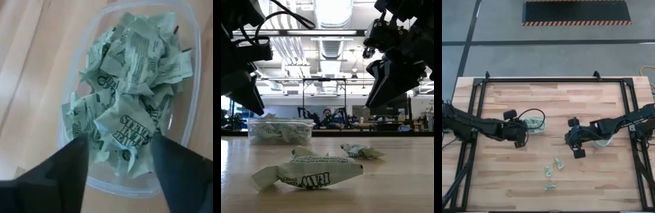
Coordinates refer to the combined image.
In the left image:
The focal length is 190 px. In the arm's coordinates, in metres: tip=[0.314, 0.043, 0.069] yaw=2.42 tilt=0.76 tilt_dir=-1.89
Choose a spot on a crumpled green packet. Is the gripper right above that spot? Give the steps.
Crumpled green packet: pixel (128, 128)
Where the gripper would land: (127, 145)
Error right in the image: about 0.002 m
Error up in the image: about 0.011 m
Image right, in the arm's axes = (cos(yaw), sin(yaw)) = (cos(2.42), sin(2.42)) = (-0.751, 0.661)
Image up, in the arm's axes = (-sin(yaw), cos(yaw)) = (-0.661, -0.751)
Move = error right * image right + error up * image up = 0.002 * (-0.751, 0.661) + 0.011 * (-0.661, -0.751) = (-0.009, -0.007) m
Goal = tip + move = (0.314, 0.043) + (-0.009, -0.007) = (0.305, 0.036) m
Distance to move = sqrt((-0.009)^2 + (-0.007)^2) = 0.011 m
Lined up (within 0.02 m)? 0.011 < 0.02, so yes
